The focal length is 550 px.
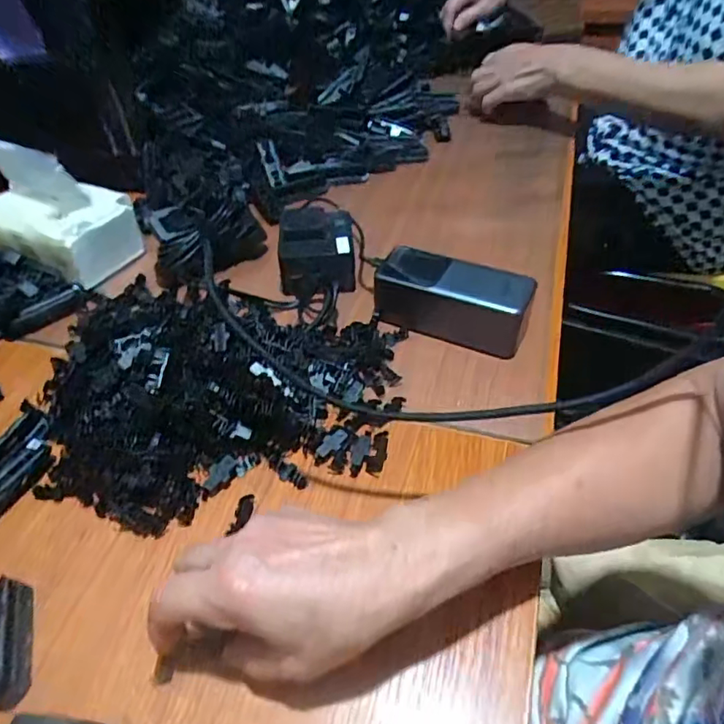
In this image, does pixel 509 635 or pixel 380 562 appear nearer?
pixel 380 562

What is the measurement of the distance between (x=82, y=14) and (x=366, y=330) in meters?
0.480

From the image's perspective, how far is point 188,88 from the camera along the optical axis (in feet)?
2.689

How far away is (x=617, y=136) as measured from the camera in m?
0.847

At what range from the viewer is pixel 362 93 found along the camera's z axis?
2.605 ft

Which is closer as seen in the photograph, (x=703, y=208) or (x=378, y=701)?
(x=378, y=701)

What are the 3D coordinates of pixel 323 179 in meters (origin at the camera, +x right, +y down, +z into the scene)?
(-0.049, -0.227, 0.698)

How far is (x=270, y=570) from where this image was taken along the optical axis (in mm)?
257

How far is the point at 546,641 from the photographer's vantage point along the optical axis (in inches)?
23.78

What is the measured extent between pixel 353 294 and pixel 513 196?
0.260m

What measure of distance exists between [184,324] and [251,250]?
17.1cm

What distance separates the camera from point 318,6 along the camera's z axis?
3.561 feet

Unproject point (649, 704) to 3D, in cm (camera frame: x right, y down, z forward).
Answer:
(17.0, 20.4, 32.6)

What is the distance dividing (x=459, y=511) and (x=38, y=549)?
27.7cm

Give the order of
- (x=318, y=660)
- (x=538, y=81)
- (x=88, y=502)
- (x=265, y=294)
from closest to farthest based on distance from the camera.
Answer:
(x=318, y=660), (x=88, y=502), (x=265, y=294), (x=538, y=81)

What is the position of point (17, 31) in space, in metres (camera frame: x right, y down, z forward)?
(-0.375, -0.360, 0.604)

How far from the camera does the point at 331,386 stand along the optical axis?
0.430 m

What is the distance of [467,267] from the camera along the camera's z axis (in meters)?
0.477

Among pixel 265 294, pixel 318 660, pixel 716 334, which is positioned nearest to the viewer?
pixel 318 660

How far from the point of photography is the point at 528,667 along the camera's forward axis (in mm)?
300

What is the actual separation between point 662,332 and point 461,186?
1.504 ft

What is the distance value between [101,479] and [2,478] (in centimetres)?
7.4
